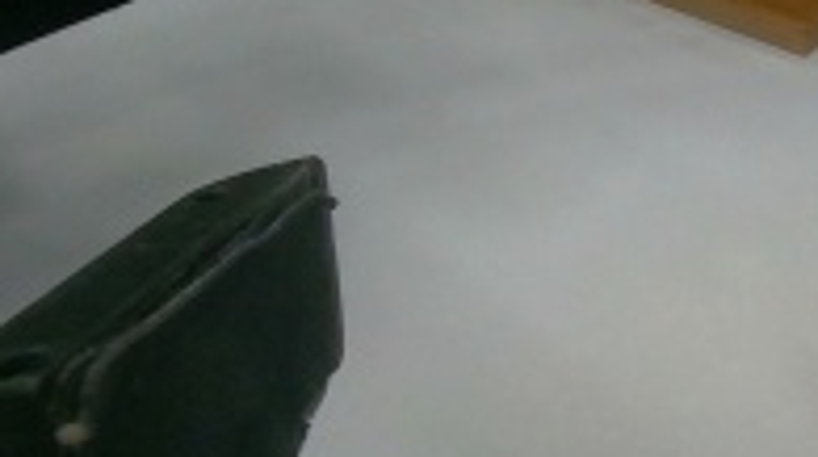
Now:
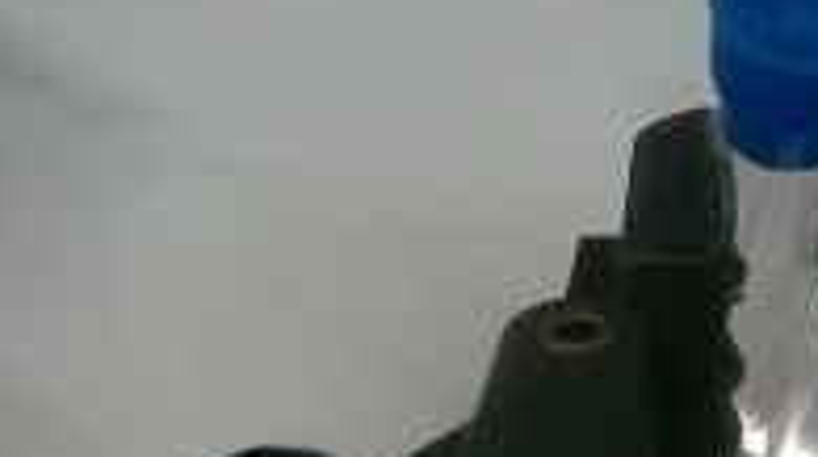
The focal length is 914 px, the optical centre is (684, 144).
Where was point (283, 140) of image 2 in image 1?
[695, 207]
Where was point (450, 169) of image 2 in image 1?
out of view
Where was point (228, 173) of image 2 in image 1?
[654, 229]
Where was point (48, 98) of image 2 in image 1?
[509, 161]
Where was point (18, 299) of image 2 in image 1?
[502, 309]
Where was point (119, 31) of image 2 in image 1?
[558, 114]
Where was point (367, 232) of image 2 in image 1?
[773, 286]
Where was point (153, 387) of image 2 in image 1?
[610, 389]
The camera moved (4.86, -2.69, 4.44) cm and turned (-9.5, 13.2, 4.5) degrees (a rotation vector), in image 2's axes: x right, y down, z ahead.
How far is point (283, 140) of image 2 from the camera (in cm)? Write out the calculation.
Match in image 1: (695, 207)
Lens distortion: small
Without the rotation = (695, 207) rotated by (9.5, -13.2, -4.5) degrees = (480, 62)
Shift in x = 480 - 283 = 197 px
Pixels from centre = 480 - 684 = -204 px
Depth = (focal length * move right - pixels from centre * move ahead) / shift = (914 * 4.86 - (-204) * 4.44) / 197 = (4442.04 - (-905.76)) / 197 = 5347.8 / 197 = 27.1 cm
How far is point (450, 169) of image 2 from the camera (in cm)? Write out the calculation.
Match in image 1: out of view, so can't triangulate
Depth by eye: about 26.2 cm
